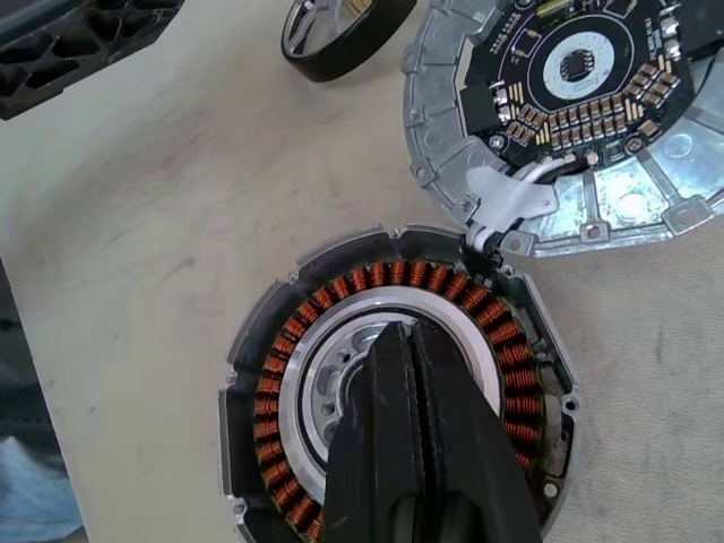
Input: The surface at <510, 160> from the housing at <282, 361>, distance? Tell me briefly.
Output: Best guess: 81 mm.
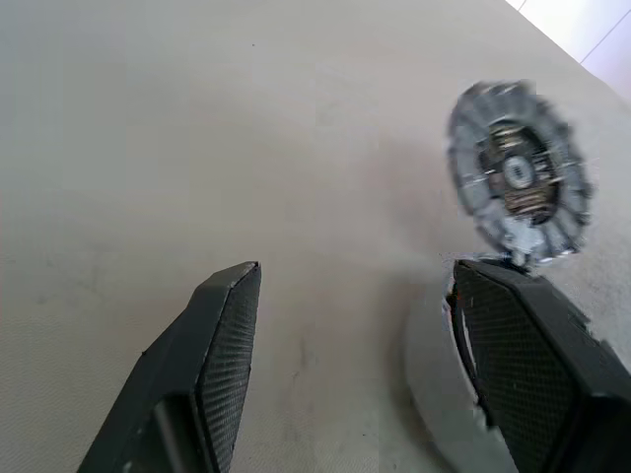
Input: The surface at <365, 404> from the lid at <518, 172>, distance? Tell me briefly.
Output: Best guess: 121 mm.
